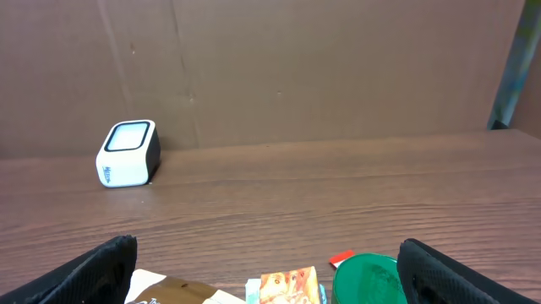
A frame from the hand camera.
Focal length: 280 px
Tell me how far into the scene the brown cardboard wall at pixel <270, 68> sits, measured from the camera.
[A] 22 inches [B] 37 inches [C] 14 inches [D] 61 inches
Answer: A
How much depth separates the jar at pixel <366, 279> from the scanner at pixel <128, 152>?
[A] 11 inches [B] 29 inches [C] 18 inches [D] 7 inches
Answer: A
Figure out the depth difference between point <84, 41> and the closer point <422, 180>
[A] 4 inches [B] 2 inches
Answer: A
Which is closer to where the photo was taken from, point <107, 281> or point <46, 67>?
[A] point <107, 281> [B] point <46, 67>
Answer: A
Work out how far the scanner at pixel <128, 152> is from the brown cardboard wall at pixel <270, 68>.
[A] 6 inches [B] 13 inches
Answer: B
State how much farther from the camera point <294, 121> is than point <329, 13>.
[A] 4 inches [B] 2 inches
Answer: A
Range to point <436, 51>?
[A] 22 inches [B] 13 inches
Answer: A
